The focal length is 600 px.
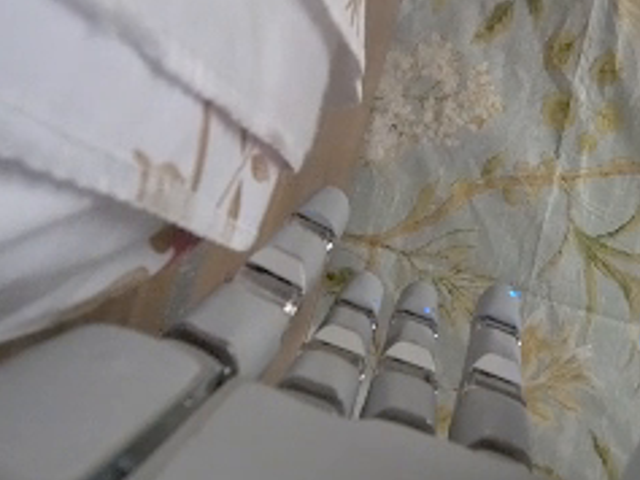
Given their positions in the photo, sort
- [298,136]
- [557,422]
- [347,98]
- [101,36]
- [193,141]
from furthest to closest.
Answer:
[557,422], [347,98], [298,136], [193,141], [101,36]

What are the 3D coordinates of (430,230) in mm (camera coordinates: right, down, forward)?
(97, -7, 509)

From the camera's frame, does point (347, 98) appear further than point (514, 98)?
No

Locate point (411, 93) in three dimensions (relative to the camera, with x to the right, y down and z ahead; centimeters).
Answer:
(8.3, -11.8, 52.7)

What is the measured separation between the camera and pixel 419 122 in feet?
1.712

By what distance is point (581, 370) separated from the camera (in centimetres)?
47.1

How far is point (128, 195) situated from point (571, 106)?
0.480 metres

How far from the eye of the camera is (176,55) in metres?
0.096

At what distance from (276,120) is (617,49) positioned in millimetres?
453

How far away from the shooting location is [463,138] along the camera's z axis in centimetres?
51.2

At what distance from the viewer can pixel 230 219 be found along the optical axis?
14.0 centimetres

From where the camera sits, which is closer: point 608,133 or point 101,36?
point 101,36

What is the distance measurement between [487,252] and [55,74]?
1.489 feet

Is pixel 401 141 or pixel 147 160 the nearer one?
pixel 147 160

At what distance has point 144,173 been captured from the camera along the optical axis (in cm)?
9.8

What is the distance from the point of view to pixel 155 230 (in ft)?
0.448

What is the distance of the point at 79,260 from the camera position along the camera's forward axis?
112mm

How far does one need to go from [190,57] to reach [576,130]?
465 mm

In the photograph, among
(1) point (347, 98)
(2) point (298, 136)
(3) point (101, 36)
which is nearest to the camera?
(3) point (101, 36)

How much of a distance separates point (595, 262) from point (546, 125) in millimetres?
119

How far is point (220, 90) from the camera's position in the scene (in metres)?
0.111

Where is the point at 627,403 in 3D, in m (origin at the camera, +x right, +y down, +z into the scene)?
(0.262, 0.129, 0.462)

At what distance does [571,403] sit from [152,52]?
47.1 centimetres
